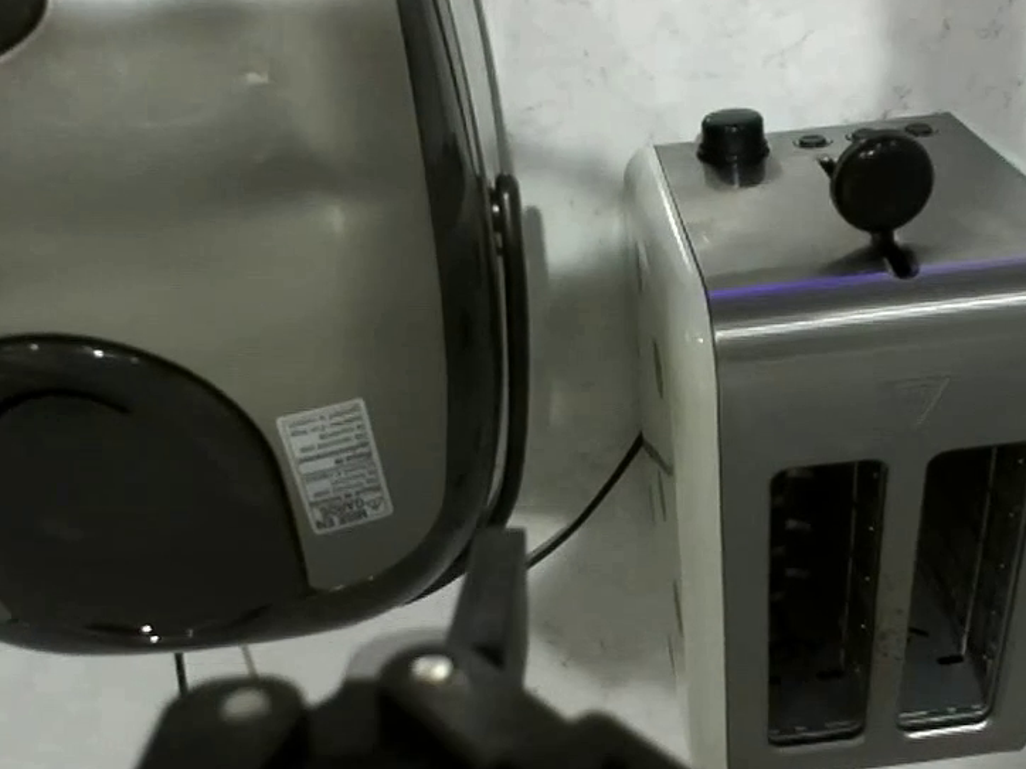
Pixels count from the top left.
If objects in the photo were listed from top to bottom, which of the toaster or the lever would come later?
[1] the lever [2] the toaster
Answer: 2
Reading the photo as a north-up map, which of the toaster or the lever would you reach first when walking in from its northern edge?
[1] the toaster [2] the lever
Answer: 2
